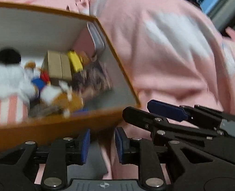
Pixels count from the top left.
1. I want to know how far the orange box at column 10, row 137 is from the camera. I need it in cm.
16.3 centimetres.
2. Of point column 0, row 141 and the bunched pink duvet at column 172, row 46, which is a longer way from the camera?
The bunched pink duvet at column 172, row 46.
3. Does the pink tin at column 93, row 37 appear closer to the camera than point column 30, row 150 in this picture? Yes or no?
No.
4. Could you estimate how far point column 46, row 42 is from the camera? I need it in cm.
33.4 centimetres.
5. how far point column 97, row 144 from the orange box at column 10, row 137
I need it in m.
0.144 metres.
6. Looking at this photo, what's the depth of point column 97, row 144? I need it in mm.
273 millimetres.
